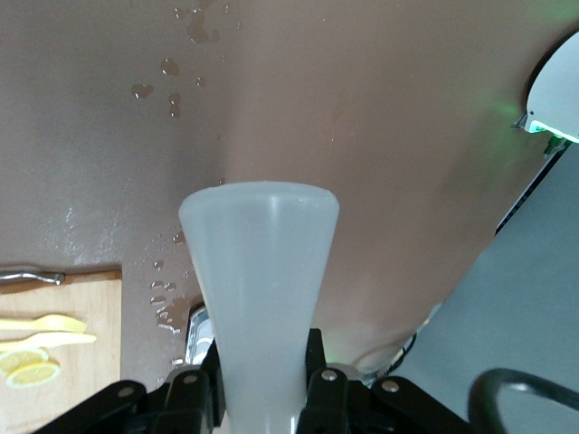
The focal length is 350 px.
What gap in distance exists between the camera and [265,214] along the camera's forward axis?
0.124 m

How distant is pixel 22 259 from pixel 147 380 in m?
0.356

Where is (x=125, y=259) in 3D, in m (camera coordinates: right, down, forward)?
(-0.208, 0.052, 0.436)

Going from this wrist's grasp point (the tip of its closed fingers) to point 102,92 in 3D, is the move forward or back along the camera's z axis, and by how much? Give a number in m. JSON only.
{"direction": "forward", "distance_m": 0.144}

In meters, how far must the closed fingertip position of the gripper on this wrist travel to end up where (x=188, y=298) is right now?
0.402

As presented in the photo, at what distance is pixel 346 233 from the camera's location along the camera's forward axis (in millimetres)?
595

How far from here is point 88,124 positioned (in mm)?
319

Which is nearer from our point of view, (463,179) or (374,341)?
(463,179)

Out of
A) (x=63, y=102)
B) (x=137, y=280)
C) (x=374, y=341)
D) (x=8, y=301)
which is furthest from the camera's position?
(x=374, y=341)

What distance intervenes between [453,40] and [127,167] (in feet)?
1.353

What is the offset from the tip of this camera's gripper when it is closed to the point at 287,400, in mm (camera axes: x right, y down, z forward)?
(9, 7, -35)

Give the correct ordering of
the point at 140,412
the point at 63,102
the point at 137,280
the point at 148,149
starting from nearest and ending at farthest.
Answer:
the point at 140,412 < the point at 63,102 < the point at 148,149 < the point at 137,280

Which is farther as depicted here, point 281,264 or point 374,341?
point 374,341

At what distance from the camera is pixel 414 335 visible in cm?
109.0

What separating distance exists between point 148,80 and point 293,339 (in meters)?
0.285

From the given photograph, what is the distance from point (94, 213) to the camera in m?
0.379

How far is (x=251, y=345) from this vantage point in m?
0.128

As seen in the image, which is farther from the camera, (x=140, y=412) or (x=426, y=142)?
(x=426, y=142)

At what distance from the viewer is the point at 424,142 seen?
1.736 ft

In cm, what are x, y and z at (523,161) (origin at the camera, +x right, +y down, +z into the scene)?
(46.0, -11.3, 68.8)

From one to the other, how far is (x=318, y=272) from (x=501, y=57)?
1.663ft

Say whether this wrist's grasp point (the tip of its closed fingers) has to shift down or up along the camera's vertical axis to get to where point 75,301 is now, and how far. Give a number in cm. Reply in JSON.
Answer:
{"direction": "down", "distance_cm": 4.2}

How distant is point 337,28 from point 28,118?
301 mm

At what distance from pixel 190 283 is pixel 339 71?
13.86 inches

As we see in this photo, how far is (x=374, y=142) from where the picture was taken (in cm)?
48.4

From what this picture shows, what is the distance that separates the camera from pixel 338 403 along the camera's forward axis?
9.9 centimetres

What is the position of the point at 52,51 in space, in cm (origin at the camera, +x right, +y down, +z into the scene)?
(-19.0, -13.2, 27.4)
